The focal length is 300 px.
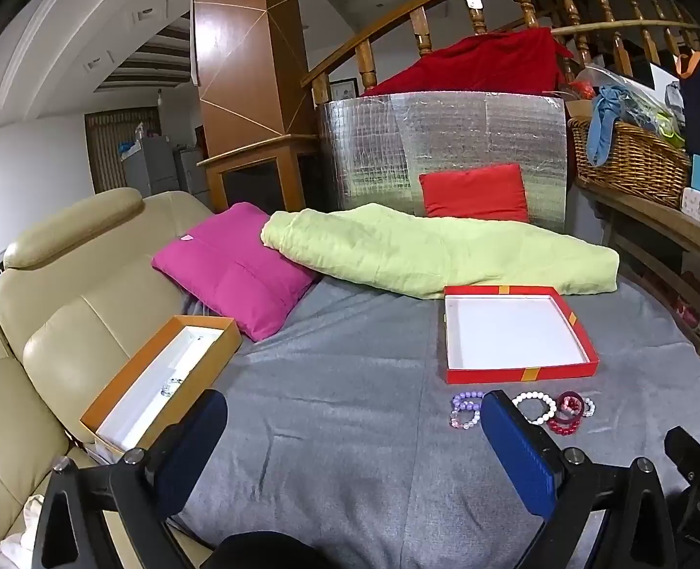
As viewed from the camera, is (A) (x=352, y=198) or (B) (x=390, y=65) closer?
(A) (x=352, y=198)

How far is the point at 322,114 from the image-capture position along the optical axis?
109.6 cm

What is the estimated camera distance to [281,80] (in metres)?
0.927

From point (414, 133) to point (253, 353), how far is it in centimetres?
99.0

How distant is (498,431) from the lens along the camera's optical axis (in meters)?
0.089

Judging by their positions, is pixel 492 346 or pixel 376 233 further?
pixel 376 233

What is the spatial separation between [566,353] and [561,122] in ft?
3.109

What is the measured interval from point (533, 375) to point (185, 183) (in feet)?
15.997

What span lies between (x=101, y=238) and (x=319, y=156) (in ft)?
2.957

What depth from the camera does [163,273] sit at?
70.4 centimetres

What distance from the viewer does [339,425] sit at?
38.5cm

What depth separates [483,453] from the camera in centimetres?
30.2

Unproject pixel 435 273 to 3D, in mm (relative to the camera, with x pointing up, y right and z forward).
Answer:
(27, 188, 643)

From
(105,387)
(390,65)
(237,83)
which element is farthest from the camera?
(390,65)

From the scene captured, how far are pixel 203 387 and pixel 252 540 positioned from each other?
0.343 m

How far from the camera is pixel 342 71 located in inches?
147.50

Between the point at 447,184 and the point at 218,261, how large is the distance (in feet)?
2.827

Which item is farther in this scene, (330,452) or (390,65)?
(390,65)

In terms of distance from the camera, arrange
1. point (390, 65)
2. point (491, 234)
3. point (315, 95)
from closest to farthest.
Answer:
point (491, 234)
point (315, 95)
point (390, 65)

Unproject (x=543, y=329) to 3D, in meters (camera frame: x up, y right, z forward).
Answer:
(-0.081, 0.371, 0.480)

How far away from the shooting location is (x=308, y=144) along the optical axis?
1.129m

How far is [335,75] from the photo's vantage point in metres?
3.827

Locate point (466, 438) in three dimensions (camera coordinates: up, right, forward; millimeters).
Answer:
(-197, 152, 328)
